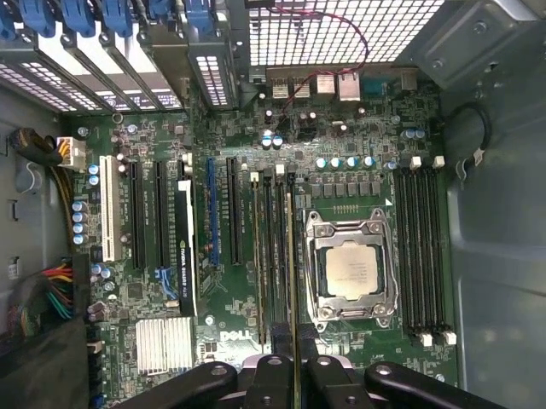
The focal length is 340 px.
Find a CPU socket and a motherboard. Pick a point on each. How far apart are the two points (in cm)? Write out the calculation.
CPU socket: pixel (351, 285), depth ≈ 28.3 cm
Motherboard: pixel (234, 225), depth ≈ 28.5 cm
Offset in the image plane ≈ 11.1 cm
Depth offset = 28.5 - 28.3 = 0.2 cm
Total distance = sqrt(offset in the image plane^2 + depth offset^2) = sqrt(11.1^2 + 0.2^2) = 11.1 cm
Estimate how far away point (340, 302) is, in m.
0.283
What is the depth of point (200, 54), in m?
0.192
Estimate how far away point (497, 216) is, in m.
0.240
